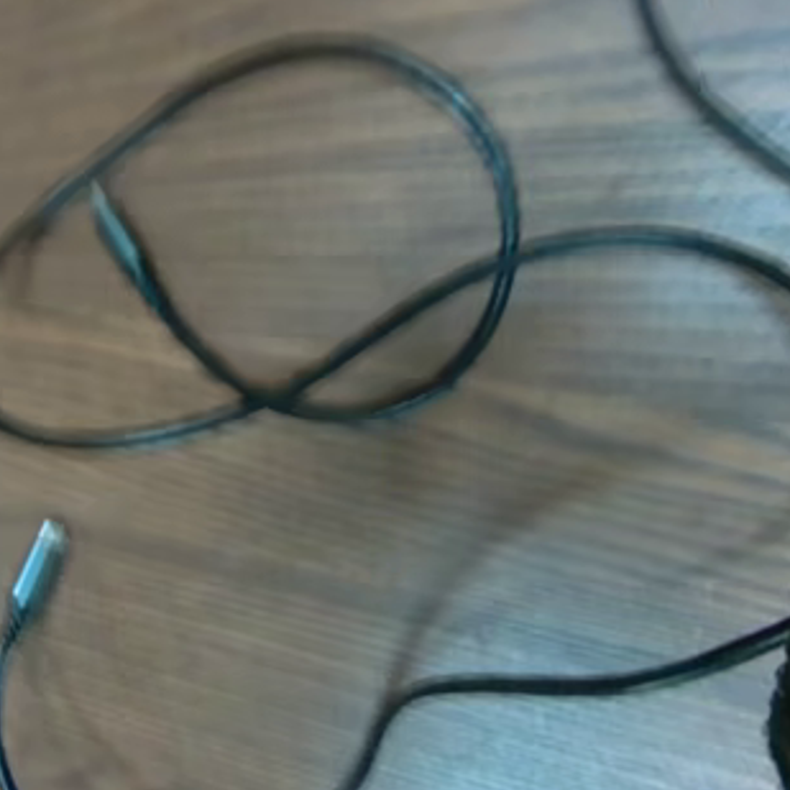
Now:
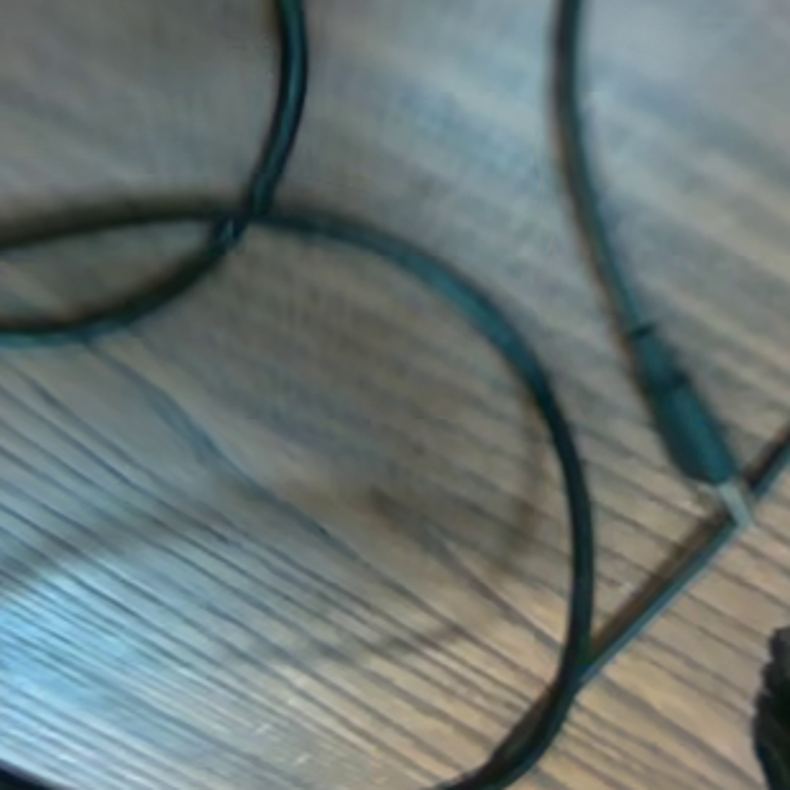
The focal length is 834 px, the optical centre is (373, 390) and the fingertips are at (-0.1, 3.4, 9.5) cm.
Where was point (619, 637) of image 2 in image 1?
out of view
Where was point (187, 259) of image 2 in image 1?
[486, 306]
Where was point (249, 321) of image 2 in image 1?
[545, 326]
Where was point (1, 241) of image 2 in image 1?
[357, 346]
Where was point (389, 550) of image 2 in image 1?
[727, 449]
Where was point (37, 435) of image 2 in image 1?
[446, 463]
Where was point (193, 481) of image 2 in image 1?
[558, 454]
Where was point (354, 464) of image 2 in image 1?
[664, 393]
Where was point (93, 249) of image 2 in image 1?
[425, 327]
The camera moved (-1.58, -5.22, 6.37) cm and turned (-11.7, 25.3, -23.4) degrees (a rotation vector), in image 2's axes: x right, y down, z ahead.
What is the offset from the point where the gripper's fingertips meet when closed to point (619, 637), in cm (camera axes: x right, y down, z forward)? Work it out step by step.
In image 1: out of view, so can't triangulate
Estimated depth ≈ 19.6 cm
Right of the camera = (x - centre x) * depth / focal length = (619 - 373) * 19.6 / 834 = 5.8 cm
Down from the camera = (y - centre y) * depth / focal length = (637 - 390) * 19.6 / 834 = 5.8 cm
From the fingertips = (right, down, depth) - fingertips = (5.8, 5.8, 19.6) - (-0.1, 3.4, 9.5) = (5.9, 2.4, 10.1) cm
If I closed now, would that point be between the fingertips? no
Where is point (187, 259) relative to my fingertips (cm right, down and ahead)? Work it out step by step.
In image 1: (486, 306)
Lens distortion: small
Corrected for the turn = (486, 306) rotated by (11.7, -25.3, 23.4) degrees = (179, 103)
Disparity in y = 103 - 259 = -156 px
Pixels from centre = 103 - 390 = -287 px
Depth = (focal length * move down - pixels from centre * move ahead) / disparity = (834 * (-5.22) - (-287) * 6.37) / (-156) = (-4353.48 - (-1828.19)) / (-156) = -2525.29 / (-156) = 16.2 cm
Right of the camera = (x - centre x) * depth / focal length = (187 - 373) * 16.2 / 834 = -3.6 cm
Down from the camera = (y - centre y) * depth / focal length = (259 - 390) * 16.2 / 834 = -2.5 cm
From the fingertips = (right, down, depth) - fingertips = (-3.6, -2.5, 16.2) - (-0.1, 3.4, 9.5) = (-3.5, -5.9, 6.7) cm
If I closed now, would that point be between the fingertips? no
